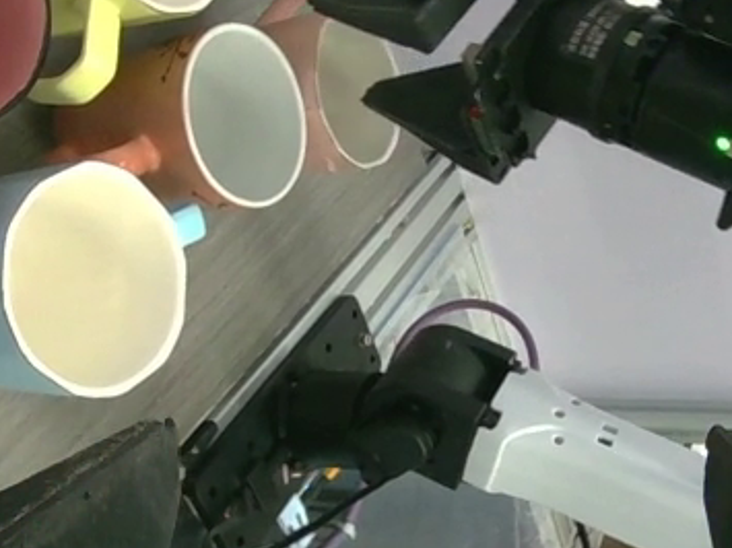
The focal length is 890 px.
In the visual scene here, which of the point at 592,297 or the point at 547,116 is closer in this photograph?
the point at 547,116

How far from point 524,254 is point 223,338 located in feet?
1.243

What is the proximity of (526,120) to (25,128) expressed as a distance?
0.761ft

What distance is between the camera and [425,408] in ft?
1.611

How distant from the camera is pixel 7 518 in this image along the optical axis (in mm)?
99

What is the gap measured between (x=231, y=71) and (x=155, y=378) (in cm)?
17.6

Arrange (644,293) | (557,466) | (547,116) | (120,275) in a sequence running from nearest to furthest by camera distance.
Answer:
(120,275) → (547,116) → (557,466) → (644,293)

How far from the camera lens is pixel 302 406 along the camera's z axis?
55.8 cm

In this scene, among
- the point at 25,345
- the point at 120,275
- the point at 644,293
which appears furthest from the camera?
the point at 644,293

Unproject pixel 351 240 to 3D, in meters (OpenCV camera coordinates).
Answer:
(-0.009, -0.024, 0.664)

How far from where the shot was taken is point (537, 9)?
0.373m

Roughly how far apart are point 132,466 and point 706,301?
2.397 ft

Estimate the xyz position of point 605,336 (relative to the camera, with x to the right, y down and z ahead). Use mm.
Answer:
(233, 61, 845)

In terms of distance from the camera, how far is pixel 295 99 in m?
0.442

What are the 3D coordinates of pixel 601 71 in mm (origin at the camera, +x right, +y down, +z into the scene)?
(97, -83, 362)

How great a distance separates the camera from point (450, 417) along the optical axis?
0.484m

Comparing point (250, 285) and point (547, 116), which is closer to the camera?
point (547, 116)

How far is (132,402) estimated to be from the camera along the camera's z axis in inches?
19.00

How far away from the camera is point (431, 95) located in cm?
45.1

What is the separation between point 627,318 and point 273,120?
0.494m

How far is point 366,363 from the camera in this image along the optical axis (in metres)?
0.657

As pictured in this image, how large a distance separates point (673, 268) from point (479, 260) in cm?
18.0

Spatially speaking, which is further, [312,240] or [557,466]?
[312,240]
